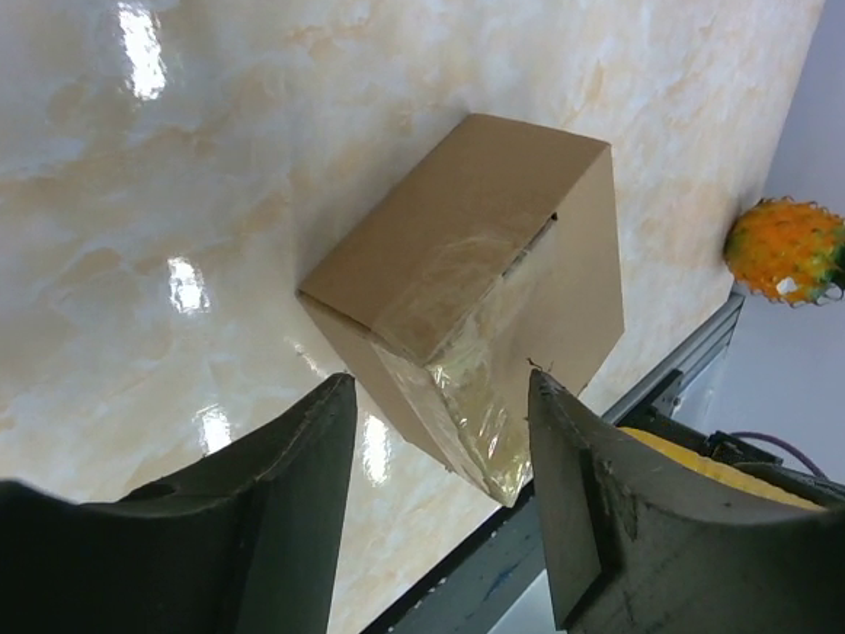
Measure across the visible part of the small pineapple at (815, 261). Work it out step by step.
Real size ≈ 9.2 cm
Endpoints: (804, 303), (829, 210)
Size in the image = sqrt((829 - 804)^2 + (303 - 210)^2) = 96 px
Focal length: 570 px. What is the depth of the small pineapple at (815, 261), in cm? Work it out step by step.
Depth = focal length * real size / size in the image = 570 * 9.2 / 96 = 54.6 cm
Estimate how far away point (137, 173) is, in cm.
14.1
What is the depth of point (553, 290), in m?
0.199
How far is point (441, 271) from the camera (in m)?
0.178
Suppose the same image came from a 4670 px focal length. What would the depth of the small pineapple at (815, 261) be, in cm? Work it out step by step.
Depth = focal length * real size / size in the image = 4670 * 9.2 / 96 = 447.5 cm
